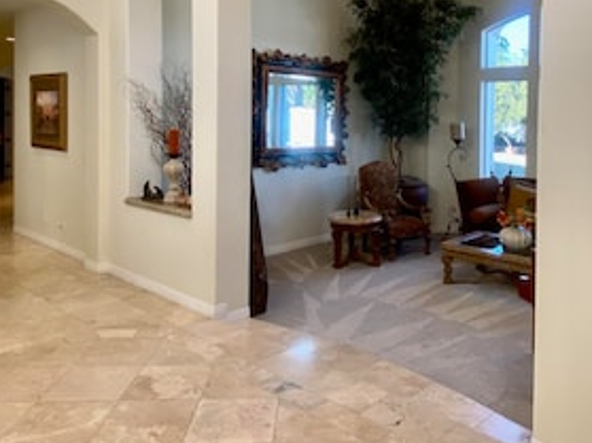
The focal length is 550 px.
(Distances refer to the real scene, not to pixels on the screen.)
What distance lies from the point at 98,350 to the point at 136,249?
54.6 inches

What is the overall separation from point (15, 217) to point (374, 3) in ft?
17.8

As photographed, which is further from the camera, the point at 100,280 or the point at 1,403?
the point at 100,280

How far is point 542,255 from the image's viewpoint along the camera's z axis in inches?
94.1

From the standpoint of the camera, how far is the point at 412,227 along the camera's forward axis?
20.8ft

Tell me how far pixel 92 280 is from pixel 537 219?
420cm

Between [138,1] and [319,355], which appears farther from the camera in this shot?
[138,1]

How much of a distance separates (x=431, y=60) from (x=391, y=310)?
366 cm

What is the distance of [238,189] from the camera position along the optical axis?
14.1 feet

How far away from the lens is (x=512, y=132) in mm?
6848

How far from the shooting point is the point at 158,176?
5377 mm

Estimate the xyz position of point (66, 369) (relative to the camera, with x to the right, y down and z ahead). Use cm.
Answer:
(-132, 83, 363)

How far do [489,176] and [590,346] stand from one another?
5.04 meters

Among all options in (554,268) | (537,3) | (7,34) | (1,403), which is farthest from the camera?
(7,34)

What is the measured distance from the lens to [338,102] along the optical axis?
22.8 feet

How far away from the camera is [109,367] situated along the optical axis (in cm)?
364

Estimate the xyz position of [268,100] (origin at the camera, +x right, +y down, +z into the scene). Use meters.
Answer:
(-0.28, -1.43, 6.26)

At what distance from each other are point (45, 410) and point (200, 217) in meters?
1.65

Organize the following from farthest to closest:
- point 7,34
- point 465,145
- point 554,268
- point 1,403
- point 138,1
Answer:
point 7,34 > point 465,145 > point 138,1 > point 1,403 > point 554,268

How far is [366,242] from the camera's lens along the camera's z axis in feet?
21.2

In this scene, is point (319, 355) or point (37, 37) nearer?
point (319, 355)

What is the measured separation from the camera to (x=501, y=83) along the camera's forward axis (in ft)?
22.4

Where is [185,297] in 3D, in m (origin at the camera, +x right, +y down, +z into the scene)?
(-0.84, 0.55, 4.65)
